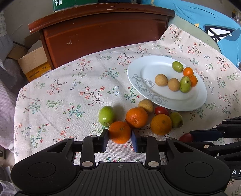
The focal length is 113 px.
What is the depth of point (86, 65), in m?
0.290
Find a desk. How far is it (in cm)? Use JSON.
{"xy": [60, 93], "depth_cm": 23.1}
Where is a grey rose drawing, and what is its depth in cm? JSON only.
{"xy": [165, 98], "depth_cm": 21.0}
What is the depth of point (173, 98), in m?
0.216
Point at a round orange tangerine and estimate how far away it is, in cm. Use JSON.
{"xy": [119, 132], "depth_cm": 14.1}
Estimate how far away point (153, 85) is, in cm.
23.9
